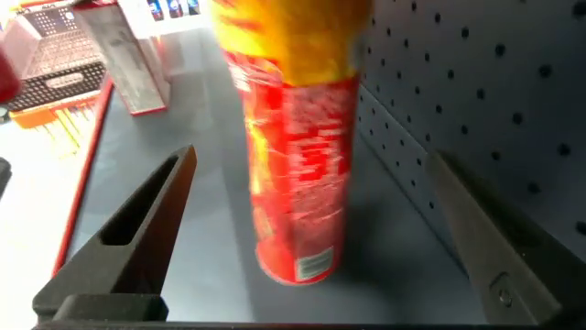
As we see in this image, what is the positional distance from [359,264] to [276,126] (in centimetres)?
15.8

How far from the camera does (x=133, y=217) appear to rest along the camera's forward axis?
8.5 cm

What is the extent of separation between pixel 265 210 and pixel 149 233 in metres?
0.080

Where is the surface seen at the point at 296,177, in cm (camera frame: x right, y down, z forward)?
(0.2, 0.6, 13.6)

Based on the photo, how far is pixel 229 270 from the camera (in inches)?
9.27

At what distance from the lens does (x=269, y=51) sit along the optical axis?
3.98 inches

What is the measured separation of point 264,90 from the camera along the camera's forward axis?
0.368ft

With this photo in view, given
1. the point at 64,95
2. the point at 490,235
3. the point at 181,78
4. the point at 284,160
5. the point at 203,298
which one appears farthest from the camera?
the point at 64,95

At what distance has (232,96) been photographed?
41.7cm

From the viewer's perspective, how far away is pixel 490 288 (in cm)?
8.2

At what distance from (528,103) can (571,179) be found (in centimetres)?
3.6

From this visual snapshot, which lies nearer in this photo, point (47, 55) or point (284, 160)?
point (284, 160)

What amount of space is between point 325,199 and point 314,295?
0.107 meters

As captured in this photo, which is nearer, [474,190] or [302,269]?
[474,190]

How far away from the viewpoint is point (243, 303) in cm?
21.7

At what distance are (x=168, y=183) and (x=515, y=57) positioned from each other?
0.152 meters

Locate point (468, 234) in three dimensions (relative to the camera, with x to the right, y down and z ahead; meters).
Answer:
(0.055, 0.022, 0.093)

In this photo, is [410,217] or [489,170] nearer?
[489,170]

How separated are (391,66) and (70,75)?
73.4cm

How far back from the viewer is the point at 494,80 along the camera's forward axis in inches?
5.66

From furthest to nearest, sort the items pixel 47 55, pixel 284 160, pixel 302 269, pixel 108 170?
pixel 47 55 > pixel 108 170 > pixel 302 269 > pixel 284 160

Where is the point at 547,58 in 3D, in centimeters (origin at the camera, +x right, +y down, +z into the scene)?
(10.2, -4.2, 11.8)

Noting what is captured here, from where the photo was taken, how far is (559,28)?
0.112 metres
